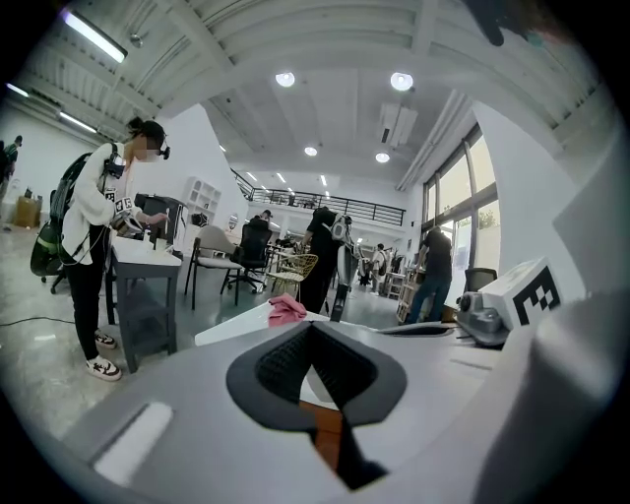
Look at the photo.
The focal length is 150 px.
Input: Looking at this photo, what's the depth of the spot at pixel (278,211) in feet? Tell me briefly.
Output: The spot at pixel (278,211) sits about 21.9 feet away.
Input: Tell me the distance from the viewpoint to the spot at pixel (370,172). Use feet. Tell me briefly.
Output: Somewhere near 19.2 feet.
Input: Work out how far the spot at pixel (369,128) is from the camera's viewpoint. Use feet. Tell me briefly.
Output: Depth: 13.8 feet.
Input: Checking: how far is the spot at pixel (305,114) from my camera right now in feet? Tell me briefly.
Output: It's 14.4 feet away.
Input: Looking at this photo, what's the depth of the spot at pixel (245,208) in feet? Tell me briefly.
Output: That's 17.4 feet.
